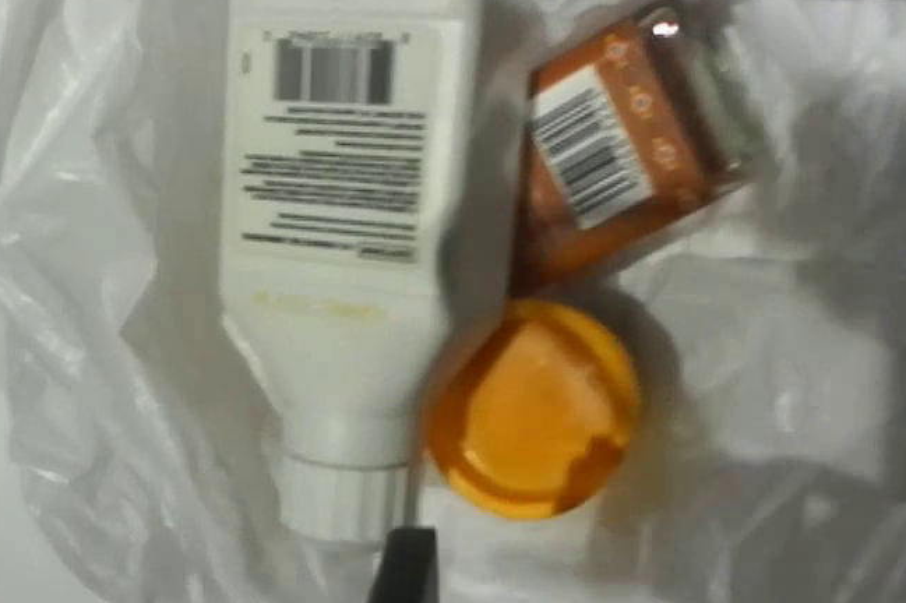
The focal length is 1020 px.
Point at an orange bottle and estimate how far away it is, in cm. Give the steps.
Position in the image: (533, 405)
Opposite edges: (473, 505), (608, 328)
Size in pixels = sqrt((608 - 473)**2 + (505 - 328)**2) = 223 px
Actual size ~ 6.0 cm
Depth = focal length * actual size / size in pixels = 1020 * 6.0 / 223 = 27.4 cm
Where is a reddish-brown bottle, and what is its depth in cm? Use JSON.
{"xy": [609, 159], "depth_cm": 22.5}
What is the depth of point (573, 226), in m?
0.23
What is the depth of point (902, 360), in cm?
26.2
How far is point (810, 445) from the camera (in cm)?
27.8
